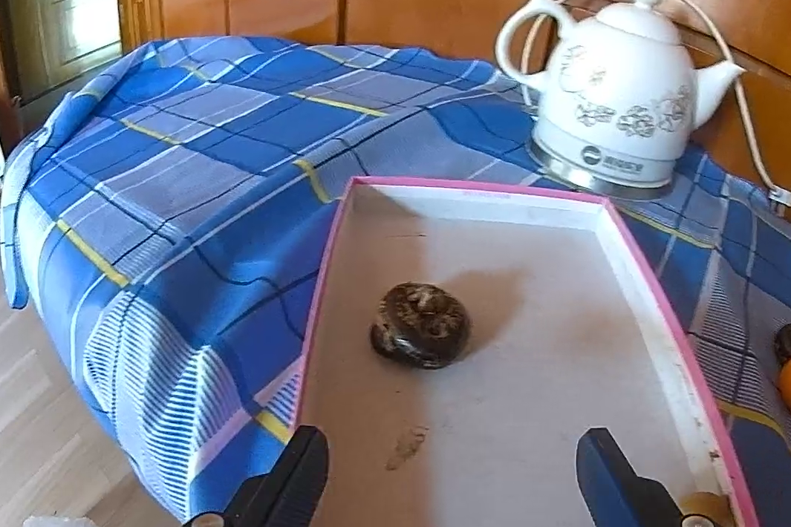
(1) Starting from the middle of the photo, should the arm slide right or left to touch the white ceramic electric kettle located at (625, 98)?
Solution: Right.
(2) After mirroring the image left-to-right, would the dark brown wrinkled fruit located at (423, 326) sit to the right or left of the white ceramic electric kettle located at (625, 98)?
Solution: Right.
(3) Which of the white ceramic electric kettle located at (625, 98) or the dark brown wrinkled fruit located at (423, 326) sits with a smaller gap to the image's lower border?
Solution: The dark brown wrinkled fruit.
